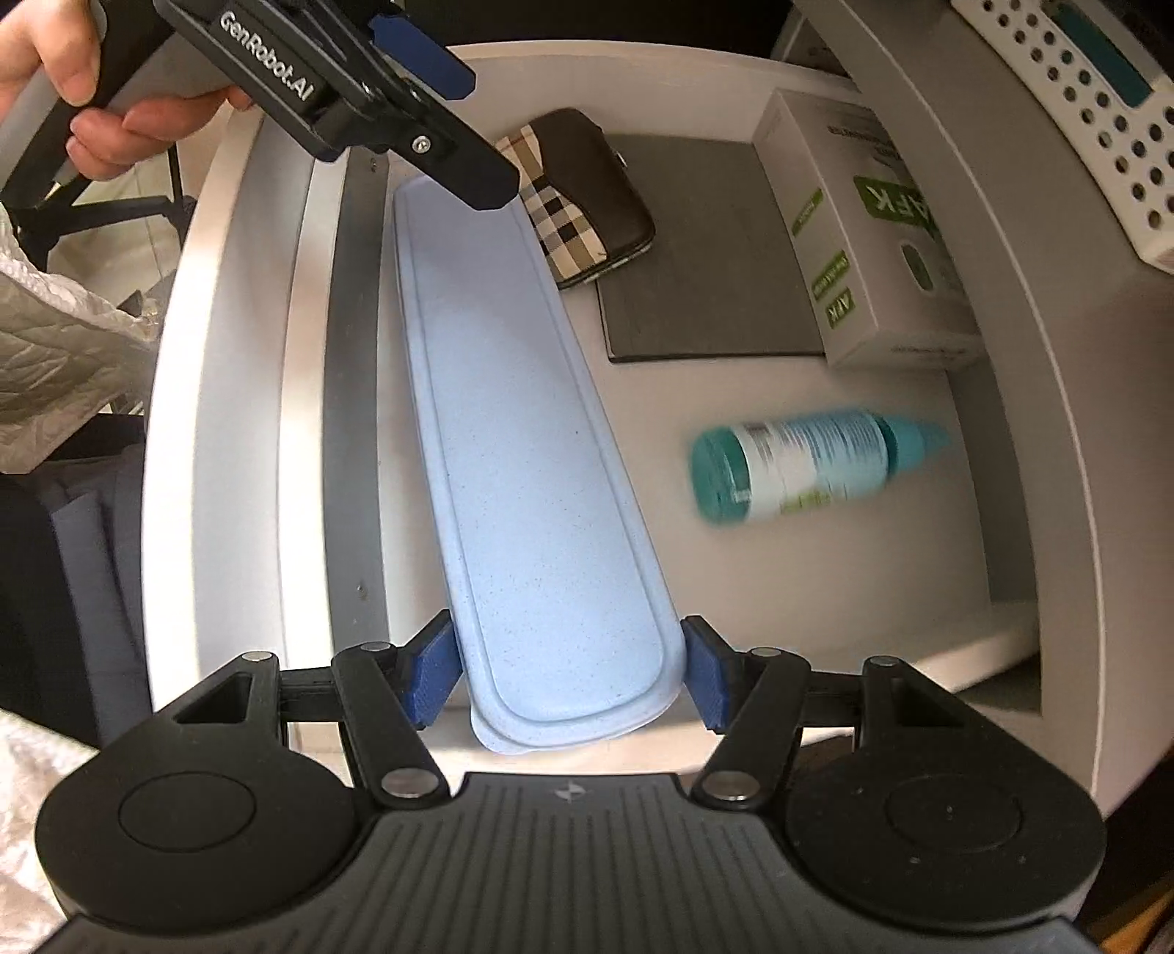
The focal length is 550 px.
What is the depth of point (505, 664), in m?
0.12
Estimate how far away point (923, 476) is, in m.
0.25
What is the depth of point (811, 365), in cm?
25.3
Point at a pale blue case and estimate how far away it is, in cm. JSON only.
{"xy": [499, 459], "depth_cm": 14.2}
